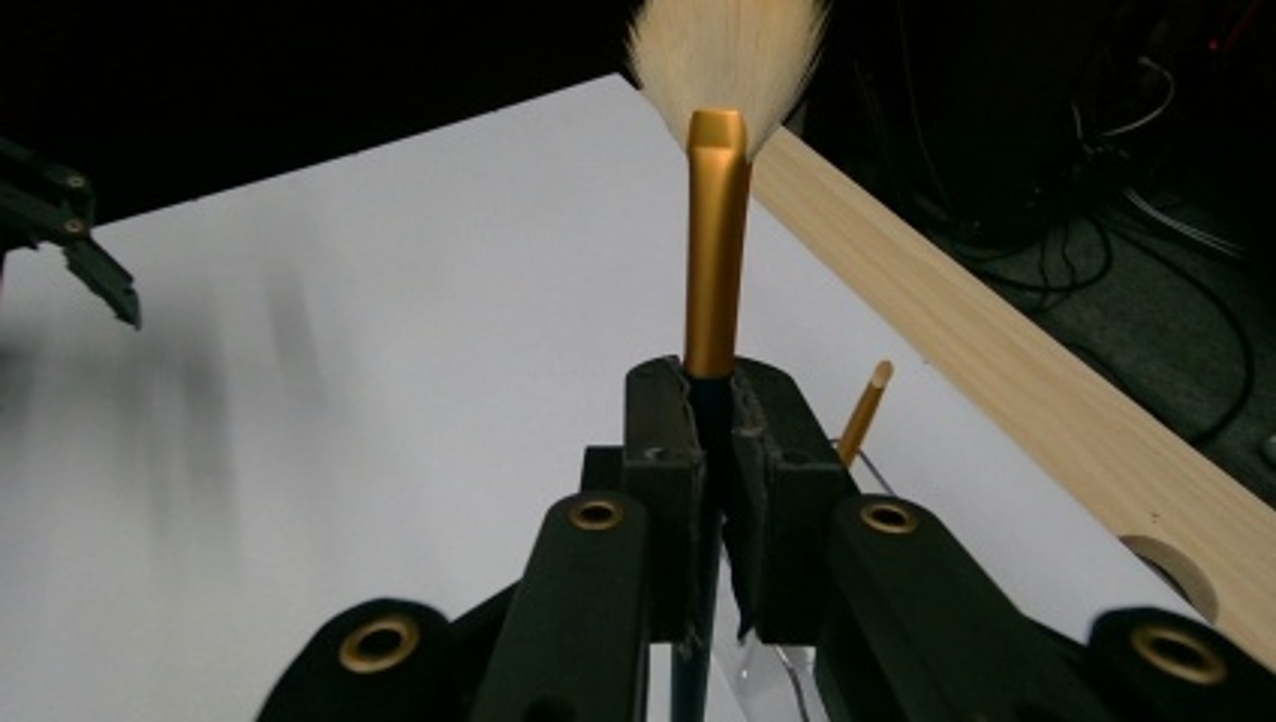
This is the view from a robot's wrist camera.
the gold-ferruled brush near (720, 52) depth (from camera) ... 8.3 centimetres
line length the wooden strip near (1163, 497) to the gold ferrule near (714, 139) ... 38.4 centimetres
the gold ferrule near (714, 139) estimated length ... 3.6 centimetres
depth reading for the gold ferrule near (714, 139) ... 8.3 centimetres
